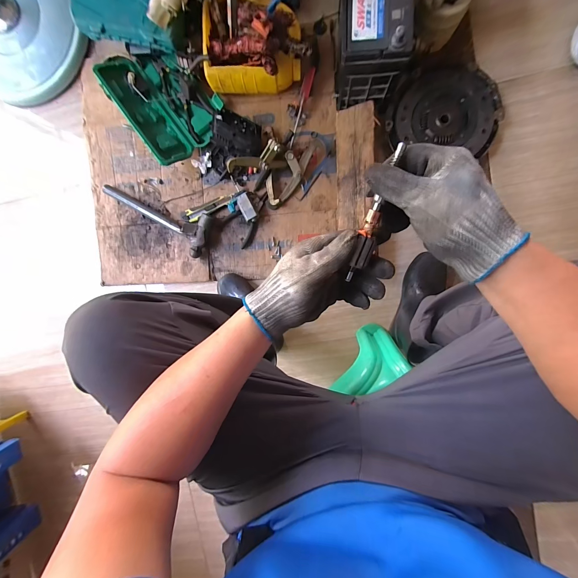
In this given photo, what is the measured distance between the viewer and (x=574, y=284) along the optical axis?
21.7cm

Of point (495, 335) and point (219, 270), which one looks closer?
point (495, 335)

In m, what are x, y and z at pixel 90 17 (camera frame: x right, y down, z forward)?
(-0.455, -0.622, 0.626)

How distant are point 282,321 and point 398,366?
1.199 feet

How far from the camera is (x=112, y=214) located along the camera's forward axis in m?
0.776

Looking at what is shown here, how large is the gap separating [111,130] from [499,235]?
3.042ft

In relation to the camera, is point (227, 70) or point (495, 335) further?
point (227, 70)

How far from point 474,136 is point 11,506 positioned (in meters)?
1.564

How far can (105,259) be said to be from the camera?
791mm

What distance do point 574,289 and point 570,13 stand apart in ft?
2.804

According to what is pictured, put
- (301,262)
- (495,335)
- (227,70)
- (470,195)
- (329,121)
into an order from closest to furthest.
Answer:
(470,195) < (301,262) < (495,335) < (227,70) < (329,121)

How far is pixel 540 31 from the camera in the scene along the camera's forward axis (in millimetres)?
628

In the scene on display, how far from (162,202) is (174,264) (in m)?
0.174

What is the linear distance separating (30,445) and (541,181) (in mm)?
1669

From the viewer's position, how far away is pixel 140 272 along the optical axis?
2.580 ft

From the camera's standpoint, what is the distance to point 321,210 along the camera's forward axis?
71.3 centimetres

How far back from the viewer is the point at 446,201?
8.70 inches

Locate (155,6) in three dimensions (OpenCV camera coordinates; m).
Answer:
(-0.281, -0.596, 0.577)

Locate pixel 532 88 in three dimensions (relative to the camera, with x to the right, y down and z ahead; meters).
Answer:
(0.575, -0.474, 0.645)

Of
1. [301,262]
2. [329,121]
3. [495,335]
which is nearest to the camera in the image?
[301,262]

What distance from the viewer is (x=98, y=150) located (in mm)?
755

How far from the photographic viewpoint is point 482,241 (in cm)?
22.1
